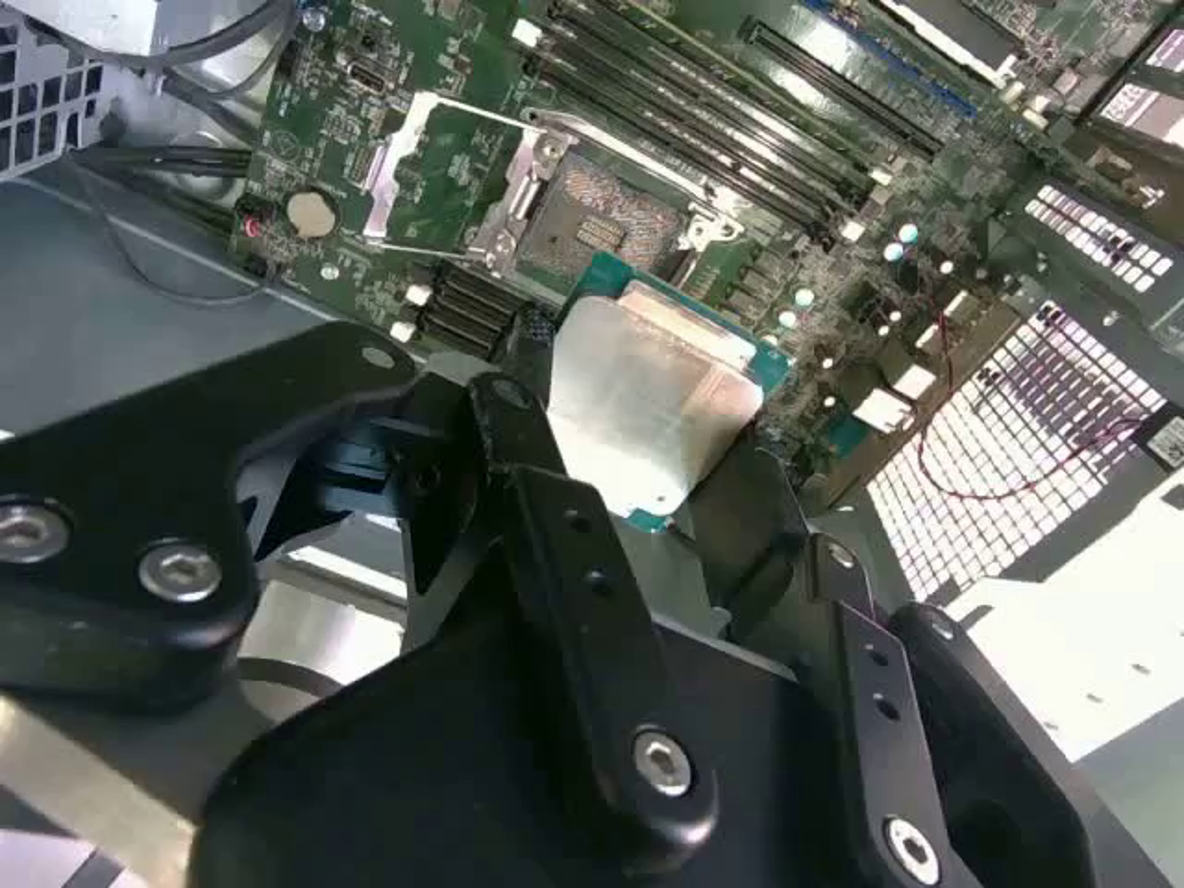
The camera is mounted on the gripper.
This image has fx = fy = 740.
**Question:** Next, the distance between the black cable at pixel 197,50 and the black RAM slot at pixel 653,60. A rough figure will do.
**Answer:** 16 cm

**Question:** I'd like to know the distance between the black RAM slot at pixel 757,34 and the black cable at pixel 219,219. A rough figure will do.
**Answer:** 24 cm

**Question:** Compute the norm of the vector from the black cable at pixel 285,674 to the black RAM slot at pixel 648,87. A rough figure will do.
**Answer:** 33 cm

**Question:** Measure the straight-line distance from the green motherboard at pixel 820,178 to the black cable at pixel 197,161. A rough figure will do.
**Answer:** 26 cm

